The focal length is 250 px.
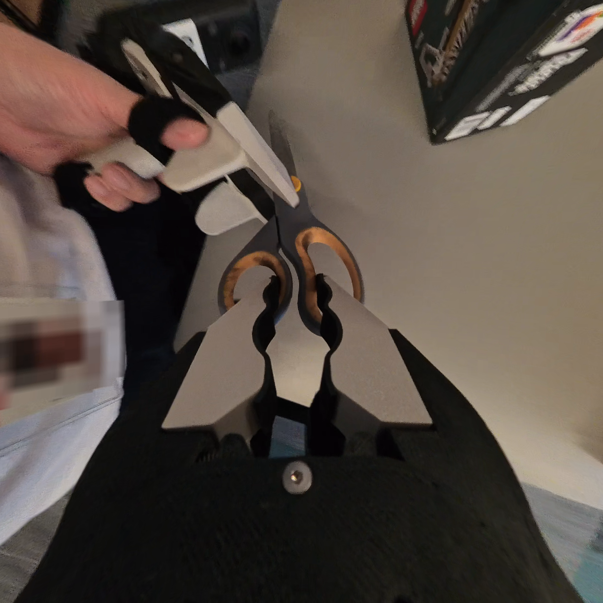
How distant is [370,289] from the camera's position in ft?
0.948

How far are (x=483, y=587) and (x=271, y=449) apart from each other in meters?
0.304

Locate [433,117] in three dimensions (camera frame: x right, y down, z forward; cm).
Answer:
(13.4, -18.7, 25.7)

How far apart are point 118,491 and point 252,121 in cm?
32.2

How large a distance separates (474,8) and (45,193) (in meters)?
0.334

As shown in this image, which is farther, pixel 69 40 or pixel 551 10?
pixel 69 40

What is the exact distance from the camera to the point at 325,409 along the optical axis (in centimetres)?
7.9

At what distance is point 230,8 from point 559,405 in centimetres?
49.7

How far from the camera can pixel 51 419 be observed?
160 millimetres

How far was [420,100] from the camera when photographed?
27.1 cm

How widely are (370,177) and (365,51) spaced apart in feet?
0.423

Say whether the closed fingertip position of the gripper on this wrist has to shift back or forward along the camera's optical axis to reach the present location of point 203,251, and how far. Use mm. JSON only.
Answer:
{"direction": "forward", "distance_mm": 132}

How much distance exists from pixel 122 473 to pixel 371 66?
1.230 ft

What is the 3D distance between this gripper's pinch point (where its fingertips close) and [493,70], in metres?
0.209

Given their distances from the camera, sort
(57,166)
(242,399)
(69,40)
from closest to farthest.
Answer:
(242,399), (57,166), (69,40)

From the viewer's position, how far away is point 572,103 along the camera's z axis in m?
0.271

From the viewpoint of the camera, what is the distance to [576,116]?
27.2 centimetres

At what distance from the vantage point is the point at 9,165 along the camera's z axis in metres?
0.165

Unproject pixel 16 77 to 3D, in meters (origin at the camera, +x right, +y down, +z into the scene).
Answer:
(-0.144, -0.113, 0.127)

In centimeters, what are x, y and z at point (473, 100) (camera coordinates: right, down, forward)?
(14.0, -16.4, 20.7)

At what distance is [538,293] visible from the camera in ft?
0.946

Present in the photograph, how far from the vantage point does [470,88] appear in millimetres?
204

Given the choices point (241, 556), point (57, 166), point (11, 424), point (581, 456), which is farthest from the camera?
point (581, 456)

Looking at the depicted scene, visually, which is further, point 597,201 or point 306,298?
point 597,201

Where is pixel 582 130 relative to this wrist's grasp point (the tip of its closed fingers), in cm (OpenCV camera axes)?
(30.5, -17.2, 12.0)

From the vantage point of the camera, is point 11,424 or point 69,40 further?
point 69,40

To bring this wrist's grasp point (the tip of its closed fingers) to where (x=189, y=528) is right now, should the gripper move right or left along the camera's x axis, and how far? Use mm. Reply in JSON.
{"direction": "left", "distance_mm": 18}
